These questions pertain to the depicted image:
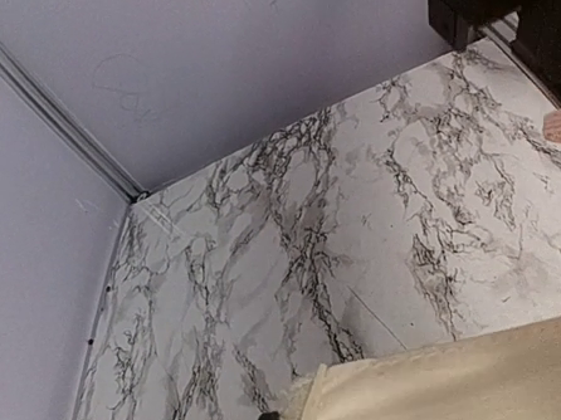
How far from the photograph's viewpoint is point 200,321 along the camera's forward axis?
50.3cm

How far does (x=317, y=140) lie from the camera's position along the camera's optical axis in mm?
609

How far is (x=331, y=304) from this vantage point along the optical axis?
0.421 m

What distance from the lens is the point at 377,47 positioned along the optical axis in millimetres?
653

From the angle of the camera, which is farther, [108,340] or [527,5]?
[108,340]

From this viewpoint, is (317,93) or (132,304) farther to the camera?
(317,93)

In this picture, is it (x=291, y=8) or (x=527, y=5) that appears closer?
(x=527, y=5)

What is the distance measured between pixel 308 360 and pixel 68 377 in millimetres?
396

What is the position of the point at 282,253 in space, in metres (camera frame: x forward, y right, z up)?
(0.503, 0.002, -0.051)

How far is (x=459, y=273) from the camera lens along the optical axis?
366mm

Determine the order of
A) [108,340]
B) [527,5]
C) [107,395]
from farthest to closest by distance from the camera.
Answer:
1. [108,340]
2. [107,395]
3. [527,5]

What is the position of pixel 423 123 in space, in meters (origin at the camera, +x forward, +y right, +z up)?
(0.516, 0.183, 0.110)

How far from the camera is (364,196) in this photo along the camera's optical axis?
0.491 meters

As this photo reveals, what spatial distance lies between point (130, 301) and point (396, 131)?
0.453 meters

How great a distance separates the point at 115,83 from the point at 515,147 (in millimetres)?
637

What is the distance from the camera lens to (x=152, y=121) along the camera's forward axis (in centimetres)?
75.1

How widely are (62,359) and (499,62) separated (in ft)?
2.515

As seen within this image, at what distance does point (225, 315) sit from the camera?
487 mm

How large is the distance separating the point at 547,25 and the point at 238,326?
435 millimetres

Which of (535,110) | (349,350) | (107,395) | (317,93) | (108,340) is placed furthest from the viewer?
(317,93)

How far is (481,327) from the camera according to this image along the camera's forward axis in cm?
32.3

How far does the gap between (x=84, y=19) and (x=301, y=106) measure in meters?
0.405

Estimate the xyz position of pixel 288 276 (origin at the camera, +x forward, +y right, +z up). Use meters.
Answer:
(0.476, 0.009, -0.074)
